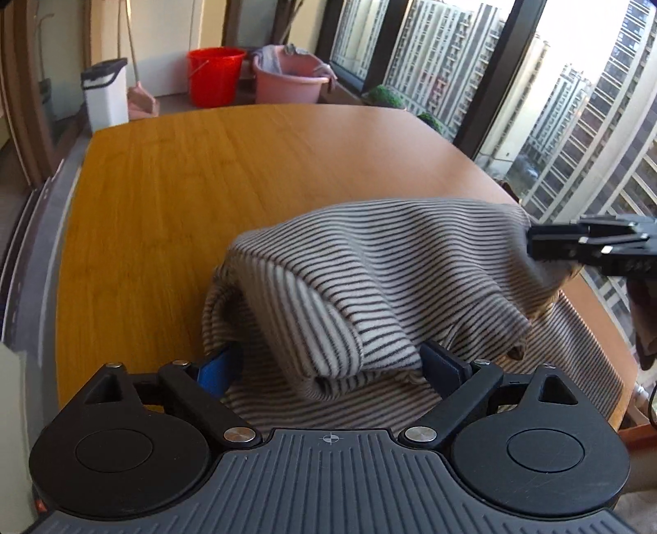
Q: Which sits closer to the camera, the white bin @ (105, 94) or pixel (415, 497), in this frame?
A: pixel (415, 497)
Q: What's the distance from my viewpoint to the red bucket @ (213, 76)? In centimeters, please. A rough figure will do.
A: approx. 135 cm
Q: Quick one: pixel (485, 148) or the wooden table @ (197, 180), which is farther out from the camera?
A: pixel (485, 148)
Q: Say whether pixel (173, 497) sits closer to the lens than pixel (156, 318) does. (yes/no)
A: yes
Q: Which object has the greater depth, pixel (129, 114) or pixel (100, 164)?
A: pixel (129, 114)
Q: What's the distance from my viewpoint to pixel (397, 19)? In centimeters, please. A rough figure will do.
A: approx. 119 cm
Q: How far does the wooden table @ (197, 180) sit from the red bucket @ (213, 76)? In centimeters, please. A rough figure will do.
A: approx. 146 cm
